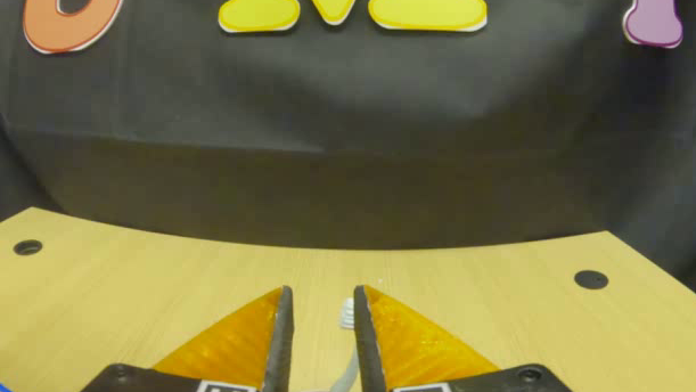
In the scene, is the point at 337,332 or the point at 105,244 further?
the point at 105,244

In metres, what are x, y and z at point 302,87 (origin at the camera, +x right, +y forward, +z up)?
(-0.057, 0.438, 0.154)

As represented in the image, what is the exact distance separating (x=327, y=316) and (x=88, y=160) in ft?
1.507

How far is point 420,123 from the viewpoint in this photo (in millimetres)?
447

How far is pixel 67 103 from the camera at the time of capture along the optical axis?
449 millimetres

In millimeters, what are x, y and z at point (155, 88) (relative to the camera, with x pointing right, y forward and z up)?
(-275, 447, 164)

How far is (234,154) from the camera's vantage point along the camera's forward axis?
0.477 metres

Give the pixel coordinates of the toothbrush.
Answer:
[336, 391]

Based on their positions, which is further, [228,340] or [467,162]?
[467,162]

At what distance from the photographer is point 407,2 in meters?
0.386

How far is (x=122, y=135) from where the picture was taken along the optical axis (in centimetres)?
47.1

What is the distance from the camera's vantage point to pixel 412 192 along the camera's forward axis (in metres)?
0.493

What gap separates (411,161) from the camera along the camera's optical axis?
471 millimetres

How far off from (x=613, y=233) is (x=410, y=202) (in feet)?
1.308

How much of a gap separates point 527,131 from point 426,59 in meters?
0.177

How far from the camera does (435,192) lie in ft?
1.616

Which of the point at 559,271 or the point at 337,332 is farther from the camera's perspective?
the point at 559,271

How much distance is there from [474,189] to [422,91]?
172 mm
